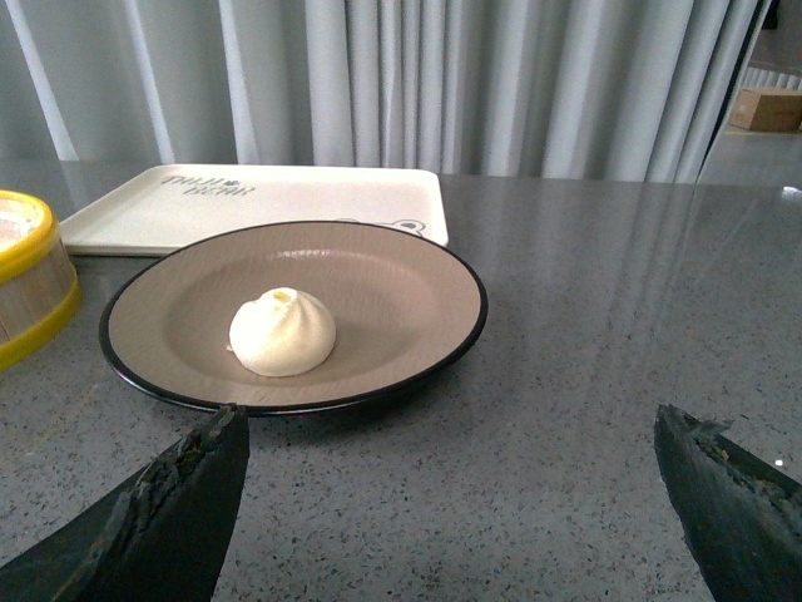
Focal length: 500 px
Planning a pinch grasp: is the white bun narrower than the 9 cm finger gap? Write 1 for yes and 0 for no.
1

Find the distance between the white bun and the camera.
Close to 26.0 cm.

